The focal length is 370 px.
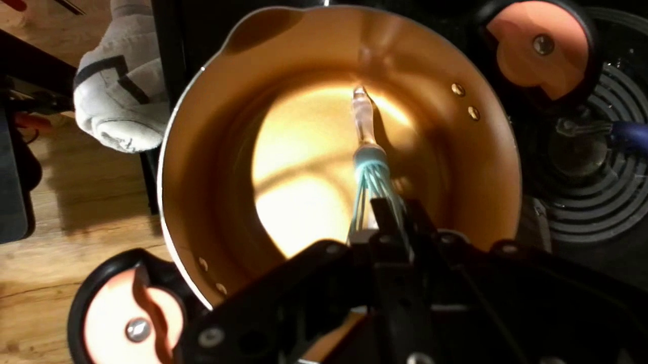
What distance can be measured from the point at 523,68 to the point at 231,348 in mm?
217

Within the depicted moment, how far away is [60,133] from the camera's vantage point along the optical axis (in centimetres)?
129.8

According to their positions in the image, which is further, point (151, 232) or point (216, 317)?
point (151, 232)

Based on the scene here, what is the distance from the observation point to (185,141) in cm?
24.2

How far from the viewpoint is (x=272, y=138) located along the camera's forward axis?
35.0 cm

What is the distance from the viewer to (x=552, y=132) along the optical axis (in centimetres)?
37.1

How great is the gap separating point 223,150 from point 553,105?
0.25 metres

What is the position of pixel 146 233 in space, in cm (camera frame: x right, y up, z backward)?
(-62.9, -17.9, -129.7)

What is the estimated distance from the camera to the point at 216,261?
27.5 cm

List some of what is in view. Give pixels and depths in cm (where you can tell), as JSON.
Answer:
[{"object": "orange-lined pot", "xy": [304, 46], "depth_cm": 27.5}, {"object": "whisk", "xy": [369, 155]}]

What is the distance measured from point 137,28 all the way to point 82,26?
1.17 metres

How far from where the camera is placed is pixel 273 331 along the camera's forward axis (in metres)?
0.09

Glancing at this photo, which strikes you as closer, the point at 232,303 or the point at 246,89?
the point at 232,303

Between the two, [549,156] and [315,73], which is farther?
[549,156]

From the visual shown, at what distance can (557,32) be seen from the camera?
21.0 cm

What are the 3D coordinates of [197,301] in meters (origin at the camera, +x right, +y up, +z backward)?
(-0.075, -0.069, -0.216)

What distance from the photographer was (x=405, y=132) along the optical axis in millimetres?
353

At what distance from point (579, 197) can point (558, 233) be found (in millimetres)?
43
